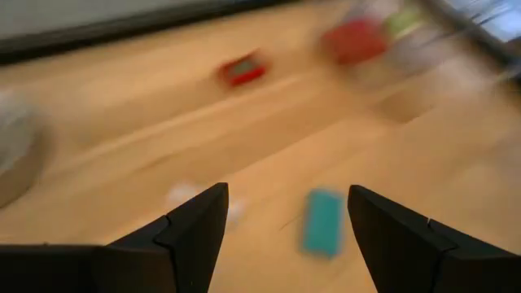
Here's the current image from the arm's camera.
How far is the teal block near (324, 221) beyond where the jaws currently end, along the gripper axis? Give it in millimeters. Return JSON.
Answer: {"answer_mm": 127}
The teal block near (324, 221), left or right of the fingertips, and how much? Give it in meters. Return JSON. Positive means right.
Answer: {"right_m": 0.051}
